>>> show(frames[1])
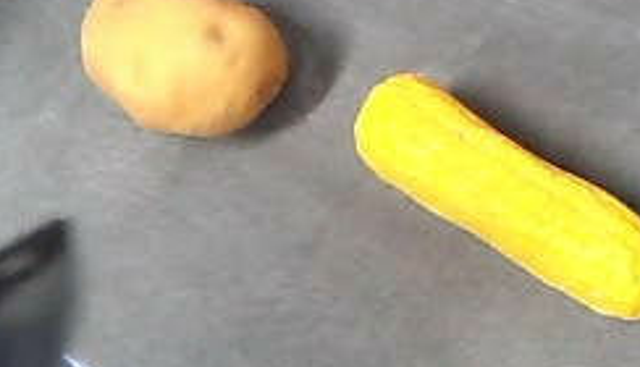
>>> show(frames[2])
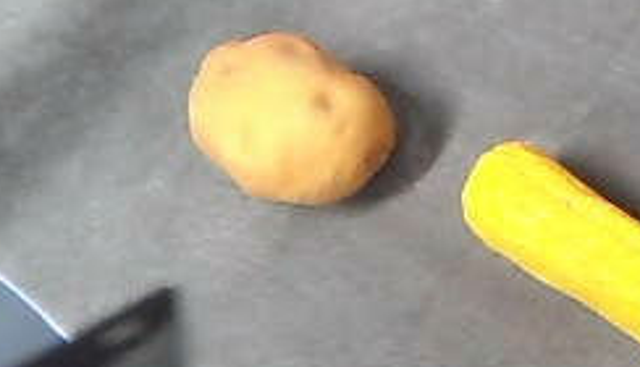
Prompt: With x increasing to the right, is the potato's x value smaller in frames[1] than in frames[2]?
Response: yes

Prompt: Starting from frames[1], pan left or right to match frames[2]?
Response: left

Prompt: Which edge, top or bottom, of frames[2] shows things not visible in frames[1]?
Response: top

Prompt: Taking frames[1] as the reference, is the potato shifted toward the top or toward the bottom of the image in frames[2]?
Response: toward the bottom

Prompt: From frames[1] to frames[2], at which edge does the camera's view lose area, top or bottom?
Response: bottom

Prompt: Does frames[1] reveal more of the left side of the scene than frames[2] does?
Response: no

